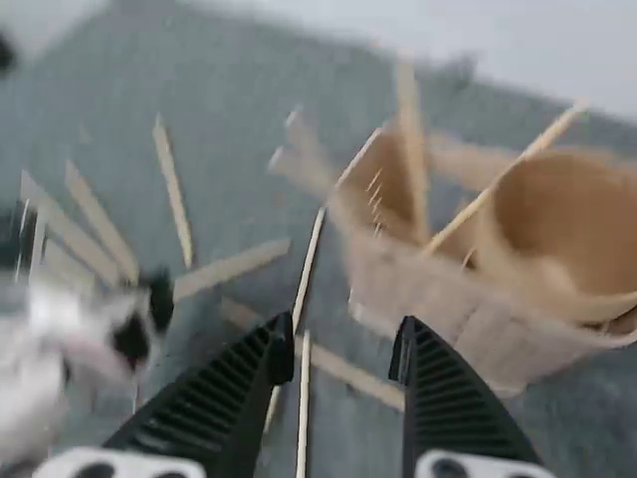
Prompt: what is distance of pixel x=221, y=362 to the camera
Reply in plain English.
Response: It's about 0.100 m away.

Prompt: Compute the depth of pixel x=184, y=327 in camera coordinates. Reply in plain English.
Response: Approximately 0.370 m.

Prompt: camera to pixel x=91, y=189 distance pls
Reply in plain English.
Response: 0.452 m.

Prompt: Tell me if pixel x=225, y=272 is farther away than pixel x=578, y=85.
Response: No

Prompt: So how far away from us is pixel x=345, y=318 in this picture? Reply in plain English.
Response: Pixel x=345, y=318 sits about 0.359 m away.

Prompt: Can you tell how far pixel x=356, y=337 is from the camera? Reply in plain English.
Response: That's 0.350 m.

